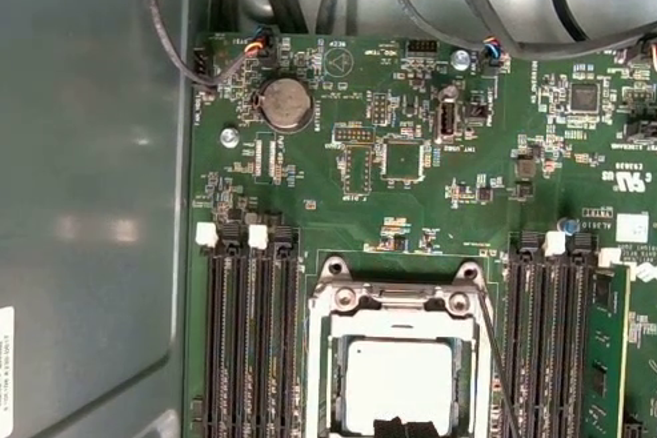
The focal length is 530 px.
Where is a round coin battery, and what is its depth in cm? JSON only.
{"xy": [284, 104], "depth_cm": 21.2}
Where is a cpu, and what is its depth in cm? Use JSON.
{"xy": [400, 377], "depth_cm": 21.2}
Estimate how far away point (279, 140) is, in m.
0.219
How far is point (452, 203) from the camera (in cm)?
21.8
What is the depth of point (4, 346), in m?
0.118
